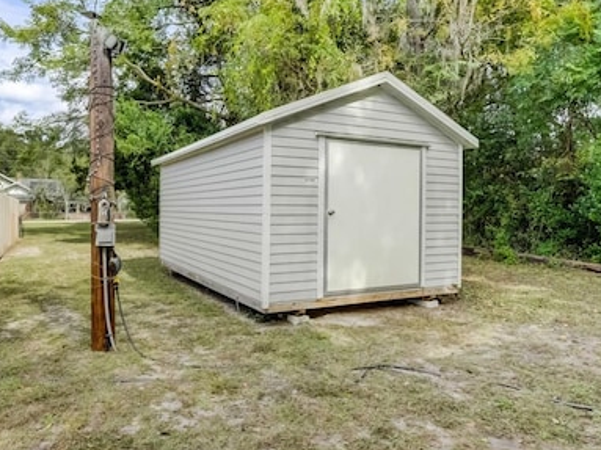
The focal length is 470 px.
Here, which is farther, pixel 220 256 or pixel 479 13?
pixel 479 13

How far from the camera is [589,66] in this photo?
8422mm

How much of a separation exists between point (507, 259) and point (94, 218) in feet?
25.8

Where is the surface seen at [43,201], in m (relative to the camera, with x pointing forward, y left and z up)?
(33.56, 19.38, 1.78)

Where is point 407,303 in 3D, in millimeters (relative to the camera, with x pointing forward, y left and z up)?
(5739, -1264, -942)

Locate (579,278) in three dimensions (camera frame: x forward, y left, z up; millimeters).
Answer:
(7382, -4176, -799)

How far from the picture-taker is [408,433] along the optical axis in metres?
2.50

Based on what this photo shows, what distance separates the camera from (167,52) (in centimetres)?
1334

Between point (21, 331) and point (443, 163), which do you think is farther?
point (443, 163)

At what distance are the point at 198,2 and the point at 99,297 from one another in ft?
38.0

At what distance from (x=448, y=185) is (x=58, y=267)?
22.8 feet

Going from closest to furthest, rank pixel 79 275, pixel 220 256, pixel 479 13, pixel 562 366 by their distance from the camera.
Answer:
pixel 562 366
pixel 220 256
pixel 79 275
pixel 479 13

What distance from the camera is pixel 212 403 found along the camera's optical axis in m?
2.79

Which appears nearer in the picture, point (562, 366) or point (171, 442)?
point (171, 442)

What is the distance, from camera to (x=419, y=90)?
867cm

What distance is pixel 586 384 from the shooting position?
3.26 meters

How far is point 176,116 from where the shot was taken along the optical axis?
1327 centimetres

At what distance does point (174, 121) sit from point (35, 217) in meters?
25.4

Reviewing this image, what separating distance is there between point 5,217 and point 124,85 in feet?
17.8

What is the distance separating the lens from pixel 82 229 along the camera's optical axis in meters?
20.0

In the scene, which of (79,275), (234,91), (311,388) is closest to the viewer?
(311,388)

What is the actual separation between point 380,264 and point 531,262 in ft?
16.1

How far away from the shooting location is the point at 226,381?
3137 mm
